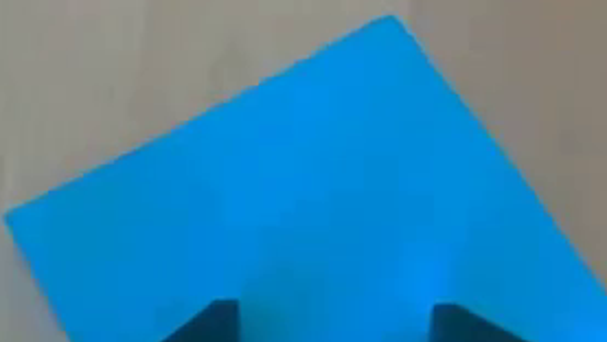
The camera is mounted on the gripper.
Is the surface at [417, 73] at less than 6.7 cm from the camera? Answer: No.
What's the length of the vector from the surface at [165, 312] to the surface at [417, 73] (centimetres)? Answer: 5.1 cm.
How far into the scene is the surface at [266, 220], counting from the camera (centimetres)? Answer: 10.2 cm.
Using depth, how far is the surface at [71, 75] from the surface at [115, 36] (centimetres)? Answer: 0.9 cm.
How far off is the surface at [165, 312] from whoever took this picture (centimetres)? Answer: 9.5 cm.
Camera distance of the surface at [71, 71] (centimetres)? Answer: 10.4 cm.
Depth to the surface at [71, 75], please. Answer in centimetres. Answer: 10.4 cm.
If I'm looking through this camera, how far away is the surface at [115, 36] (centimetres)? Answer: 10.6 cm.
